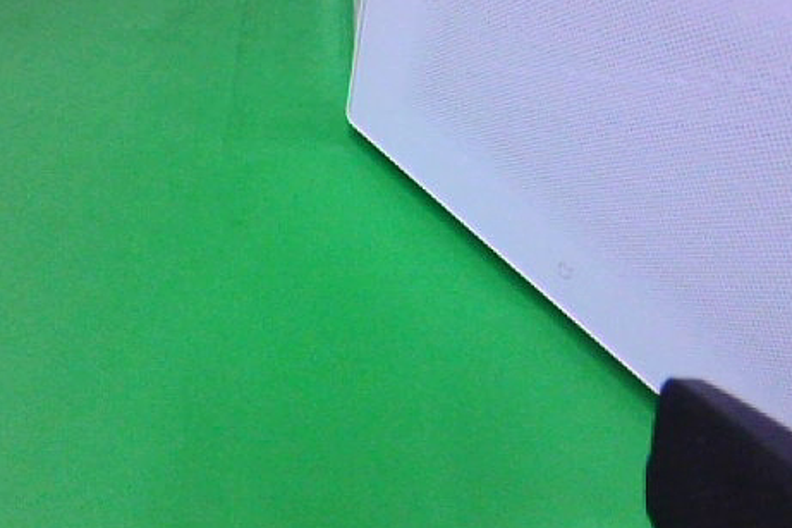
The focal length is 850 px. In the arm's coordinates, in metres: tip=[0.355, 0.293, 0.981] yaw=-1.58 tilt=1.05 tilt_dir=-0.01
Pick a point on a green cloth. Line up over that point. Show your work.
Green cloth: at (287, 434)
Where the gripper would land: below the image
Gap right in the image ≈ -0.004 m
Gap up in the image ≈ 0.129 m
Image right, in the arm's axes = (cos(yaw), sin(yaw)) = (cos(-1.58), sin(-1.58)) = (-0.009, -1.000)
Image up, in the arm's axes = (-sin(yaw), cos(yaw)) = (1.000, -0.009)
Move = gap right × image right + gap up × image up = -0.004 × (-0.009, -1.000) + 0.129 × (1.000, -0.009) = (0.129, 0.003) m
New position = tip + move = (0.355, 0.293) + (0.129, 0.003) = (0.484, 0.296) m
Length of the move = √(0.129² + 0.003²) = 0.129 m
Lined up already (within 0.02 m)? 0.129 ≥ 0.02, so no
